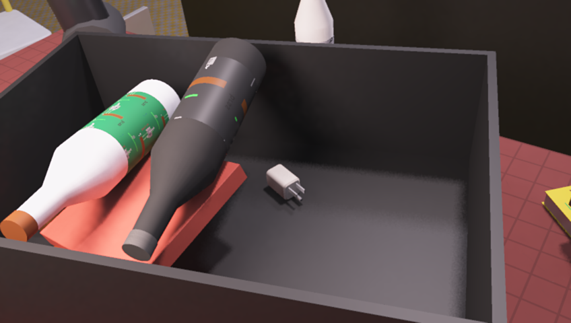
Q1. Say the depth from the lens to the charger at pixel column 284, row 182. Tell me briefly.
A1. Looks like 0.703 m.

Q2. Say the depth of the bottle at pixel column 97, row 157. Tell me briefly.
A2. Looks like 0.591 m.

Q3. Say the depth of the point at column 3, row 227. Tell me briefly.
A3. Looks like 0.519 m.

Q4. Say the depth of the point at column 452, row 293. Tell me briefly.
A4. Looks like 0.581 m.

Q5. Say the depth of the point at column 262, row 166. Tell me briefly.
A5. Looks like 0.777 m.

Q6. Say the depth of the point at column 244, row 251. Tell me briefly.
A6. Looks like 0.654 m.

